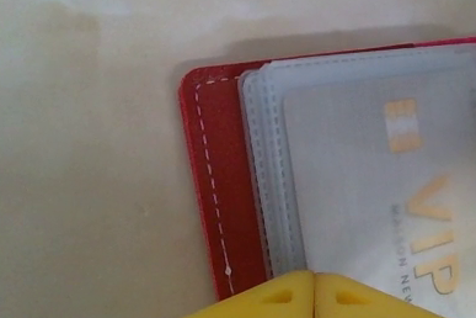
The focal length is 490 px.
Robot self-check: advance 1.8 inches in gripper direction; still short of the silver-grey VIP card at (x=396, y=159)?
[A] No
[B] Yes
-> A
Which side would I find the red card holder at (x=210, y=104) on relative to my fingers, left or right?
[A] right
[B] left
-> B
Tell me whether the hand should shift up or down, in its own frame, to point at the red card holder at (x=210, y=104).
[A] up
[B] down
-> A
